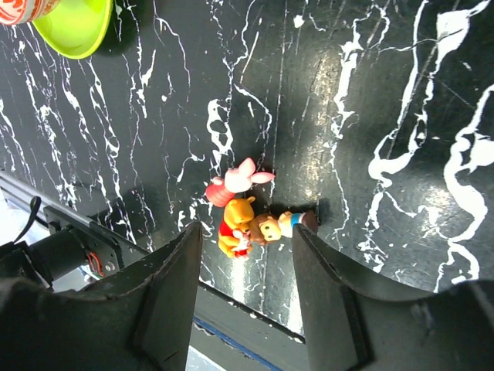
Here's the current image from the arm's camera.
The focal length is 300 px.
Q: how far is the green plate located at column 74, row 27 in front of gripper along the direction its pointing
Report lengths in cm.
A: 22.1
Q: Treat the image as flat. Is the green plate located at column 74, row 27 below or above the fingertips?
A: above
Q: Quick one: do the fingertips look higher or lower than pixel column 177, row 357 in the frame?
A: higher
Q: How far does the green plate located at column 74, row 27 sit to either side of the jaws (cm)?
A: left 16.5
